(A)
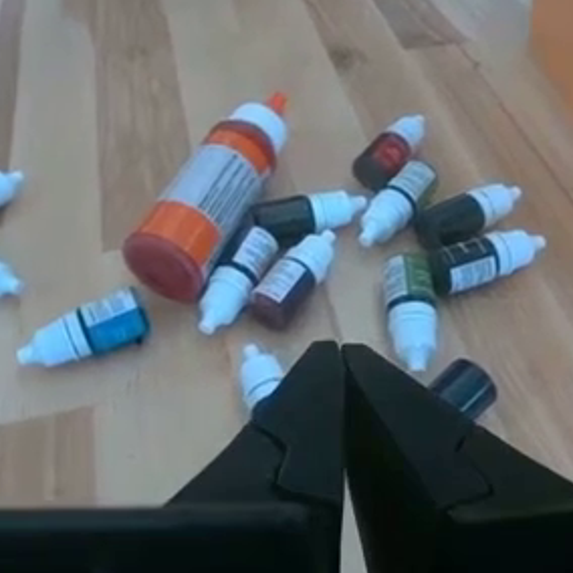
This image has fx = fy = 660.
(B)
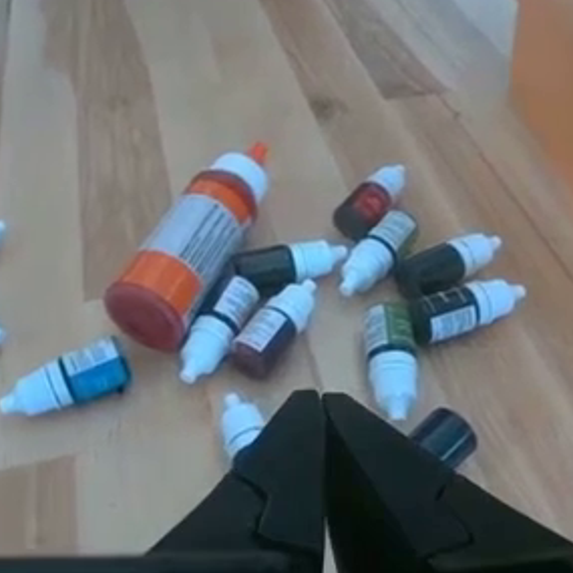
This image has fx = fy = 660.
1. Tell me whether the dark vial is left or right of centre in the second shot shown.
Right.
